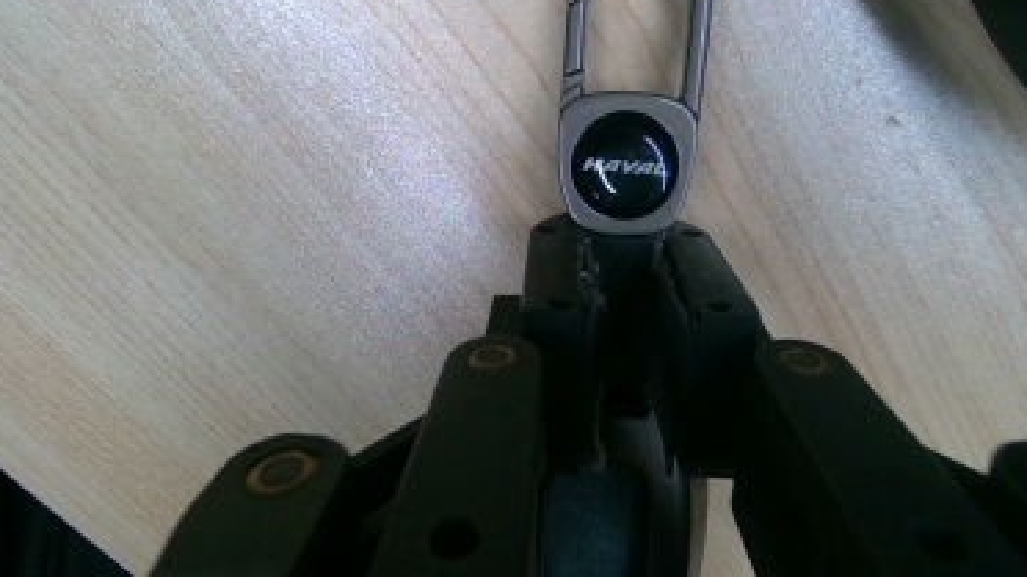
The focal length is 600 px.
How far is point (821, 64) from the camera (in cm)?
9.8
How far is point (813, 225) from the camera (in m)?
0.107
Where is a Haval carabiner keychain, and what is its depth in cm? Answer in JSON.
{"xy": [625, 128], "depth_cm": 7.5}
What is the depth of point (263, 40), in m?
0.096
